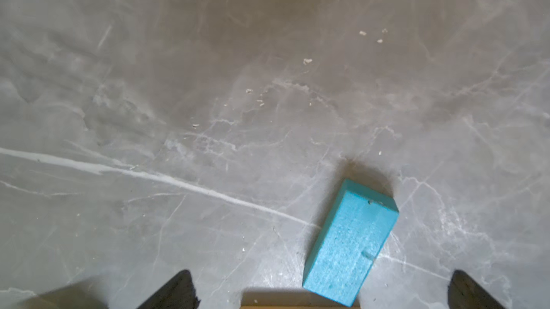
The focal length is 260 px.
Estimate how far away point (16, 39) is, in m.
0.14
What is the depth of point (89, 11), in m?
0.13
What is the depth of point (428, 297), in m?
0.16
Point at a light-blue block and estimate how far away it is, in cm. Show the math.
Location: (363, 216)
Edges: (324, 297), (374, 191)
Size in pixels = √((374 − 324)² + (297 − 191)²) = 117 px
Real size ≈ 6.3 cm
Depth = focal length × real size ÷ size in pixels = 260 × 6.3 ÷ 117 = 14.0 cm
